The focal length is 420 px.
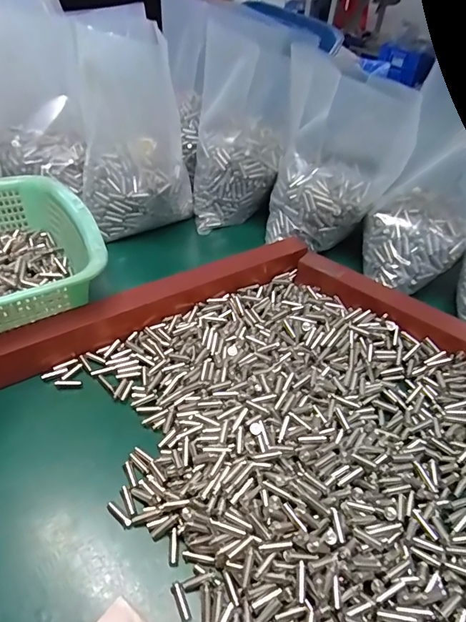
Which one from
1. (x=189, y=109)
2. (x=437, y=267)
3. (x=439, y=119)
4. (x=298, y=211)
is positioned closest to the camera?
(x=439, y=119)

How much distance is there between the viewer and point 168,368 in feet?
1.230

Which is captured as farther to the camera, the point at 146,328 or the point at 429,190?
the point at 429,190

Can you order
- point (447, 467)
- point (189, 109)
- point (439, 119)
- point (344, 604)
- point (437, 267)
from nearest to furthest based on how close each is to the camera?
point (344, 604) < point (447, 467) < point (439, 119) < point (437, 267) < point (189, 109)

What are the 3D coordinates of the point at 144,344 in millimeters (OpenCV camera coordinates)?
(-83, 32, 398)

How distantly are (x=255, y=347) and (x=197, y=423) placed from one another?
0.094 metres

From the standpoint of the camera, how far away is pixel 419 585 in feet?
0.851

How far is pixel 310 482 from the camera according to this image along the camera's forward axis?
0.289m

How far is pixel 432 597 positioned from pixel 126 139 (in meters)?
0.536

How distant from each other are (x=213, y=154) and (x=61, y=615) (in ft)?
1.545

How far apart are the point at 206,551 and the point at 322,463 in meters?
0.099

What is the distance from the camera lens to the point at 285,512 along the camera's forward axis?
0.898 feet

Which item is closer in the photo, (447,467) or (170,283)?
(447,467)

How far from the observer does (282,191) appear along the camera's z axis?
49.9cm

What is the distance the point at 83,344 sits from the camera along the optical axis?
38.5 centimetres

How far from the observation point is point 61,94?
50.3 centimetres

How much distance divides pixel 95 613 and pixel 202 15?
57.0cm

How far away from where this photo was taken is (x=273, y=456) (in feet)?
0.977

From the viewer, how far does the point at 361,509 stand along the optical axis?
0.289 metres

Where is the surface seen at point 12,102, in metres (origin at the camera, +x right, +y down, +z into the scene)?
(-0.269, -0.254, 0.514)

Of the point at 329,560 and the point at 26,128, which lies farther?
the point at 26,128

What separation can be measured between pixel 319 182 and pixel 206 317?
8.14 inches

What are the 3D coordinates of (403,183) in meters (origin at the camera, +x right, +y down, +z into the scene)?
(0.178, -0.133, 0.440)
